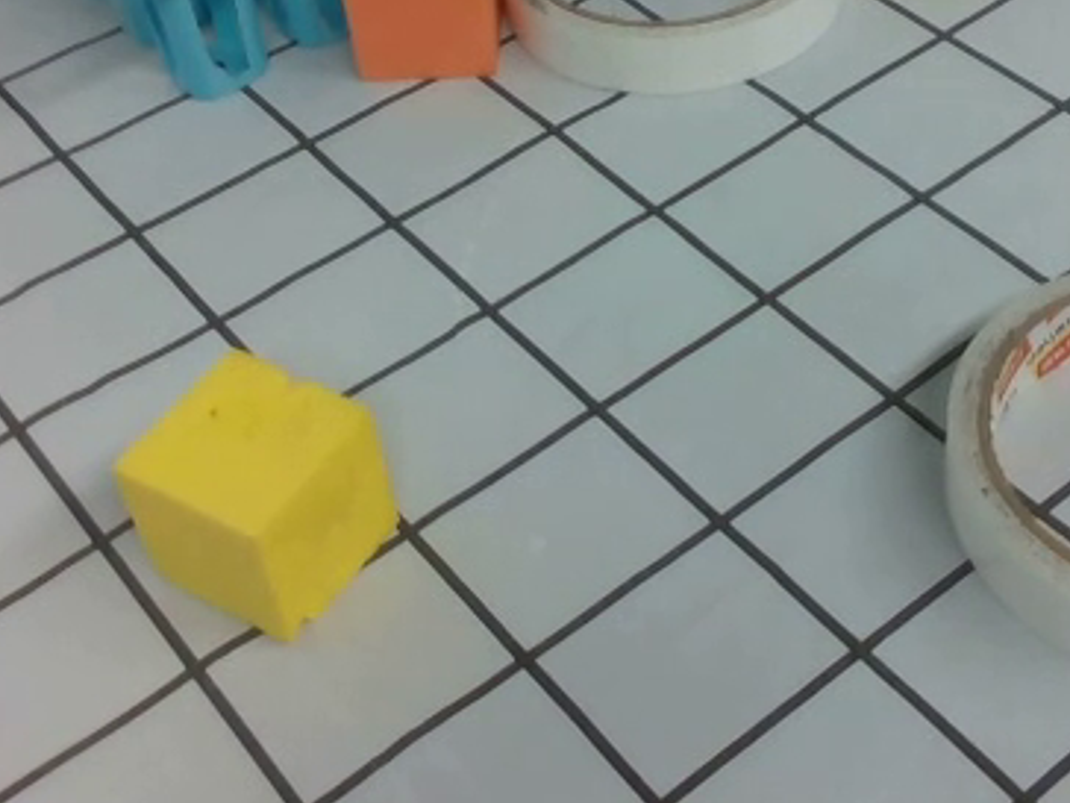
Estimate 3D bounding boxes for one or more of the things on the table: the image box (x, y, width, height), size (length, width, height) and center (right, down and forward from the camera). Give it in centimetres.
- yellow cube: [115, 353, 282, 288], [3.5, 3.5, 3.5], [-5.0, 2.0, 34.3] cm

